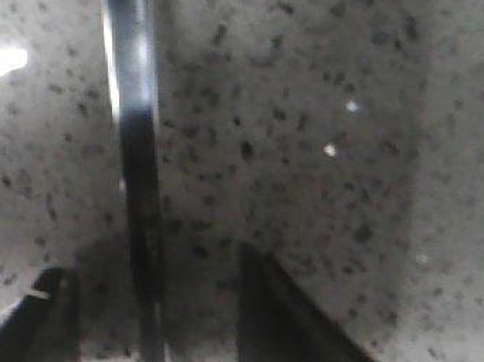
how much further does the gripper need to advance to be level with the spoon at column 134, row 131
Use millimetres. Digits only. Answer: 12
